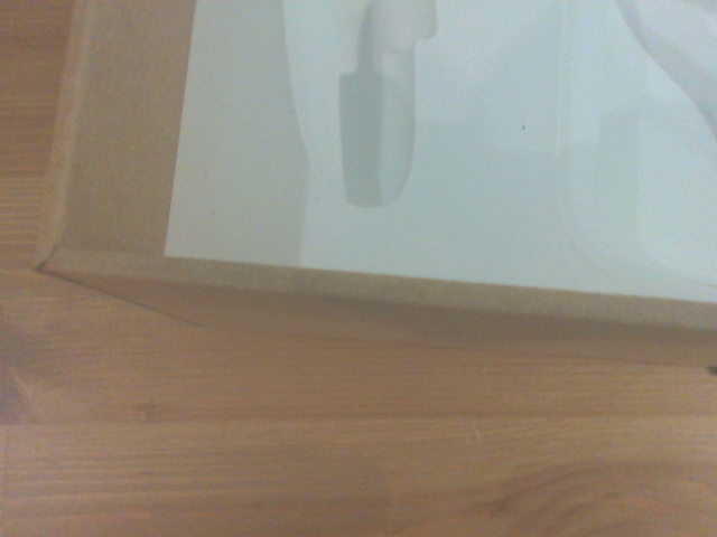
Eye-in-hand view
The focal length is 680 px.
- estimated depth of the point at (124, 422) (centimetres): 25
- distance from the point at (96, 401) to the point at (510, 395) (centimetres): 15
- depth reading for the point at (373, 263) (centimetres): 25
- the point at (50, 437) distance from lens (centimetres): 25
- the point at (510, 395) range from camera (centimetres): 24
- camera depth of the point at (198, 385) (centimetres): 25
